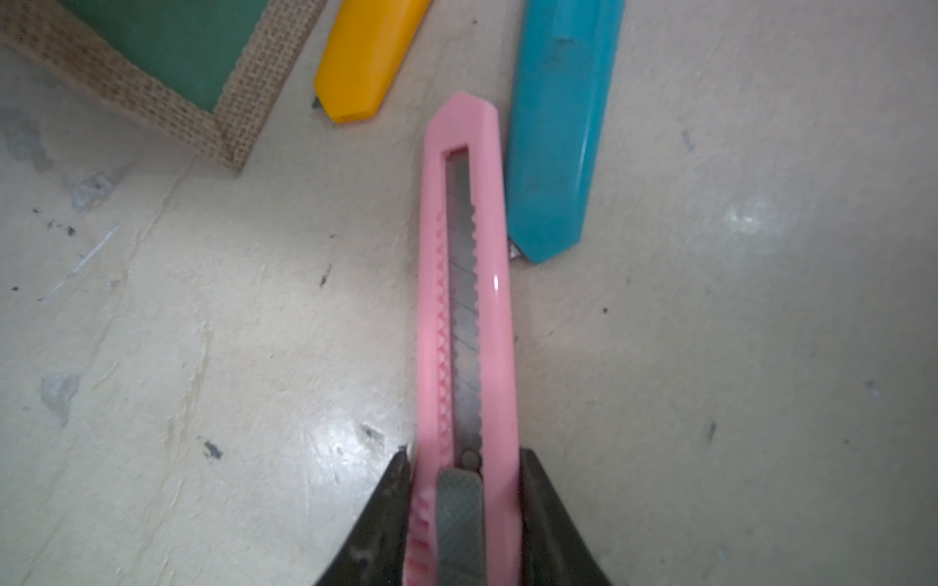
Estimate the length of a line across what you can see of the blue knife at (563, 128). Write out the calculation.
Physical span ≈ 2.6 cm
Edge pixels: (510, 121), (599, 134)
Span in the image = √((599 − 510)² + (134 − 121)²) = 90 px
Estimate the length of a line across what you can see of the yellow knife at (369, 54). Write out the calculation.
Physical span ≈ 2.4 cm
Edge pixels: (329, 35), (399, 68)
Span in the image = √((399 − 329)² + (68 − 35)²) = 77 px
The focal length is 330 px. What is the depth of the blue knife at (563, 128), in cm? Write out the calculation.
Depth = focal length × physical span / span in the image = 330 × 2.6 / 90 = 9.5 cm
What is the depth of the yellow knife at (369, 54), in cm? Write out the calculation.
Depth = focal length × physical span / span in the image = 330 × 2.4 / 77 = 10.3 cm
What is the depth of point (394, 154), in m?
0.111
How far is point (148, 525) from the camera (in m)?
0.113
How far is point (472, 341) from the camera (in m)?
0.093
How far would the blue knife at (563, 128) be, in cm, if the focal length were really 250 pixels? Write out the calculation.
Depth = focal length × physical span / span in the image = 250 × 2.6 / 90 = 7.2 cm
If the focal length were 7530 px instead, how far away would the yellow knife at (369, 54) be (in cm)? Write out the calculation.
Depth = focal length × physical span / span in the image = 7530 × 2.4 / 77 = 234.7 cm
